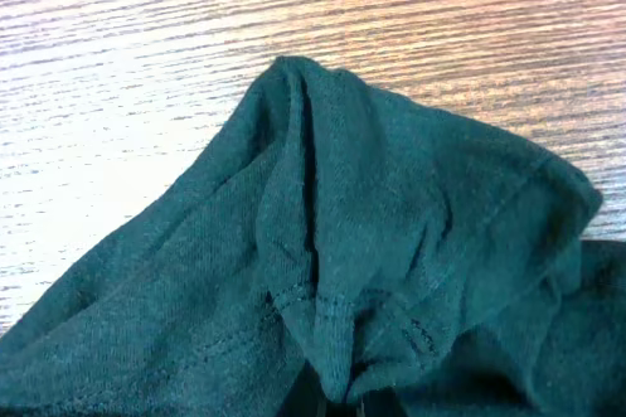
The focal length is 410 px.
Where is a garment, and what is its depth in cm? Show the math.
Pixel: (358, 245)
Endpoints: (345, 72), (345, 403)
Apparent size = 403 - 72 = 331 px
Physical size ≈ 7.4 cm
Depth = focal length × physical size / apparent size = 410 × 7.4 / 331 = 9.2 cm
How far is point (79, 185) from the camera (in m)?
0.110
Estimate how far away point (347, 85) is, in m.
0.096
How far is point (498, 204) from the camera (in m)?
0.095
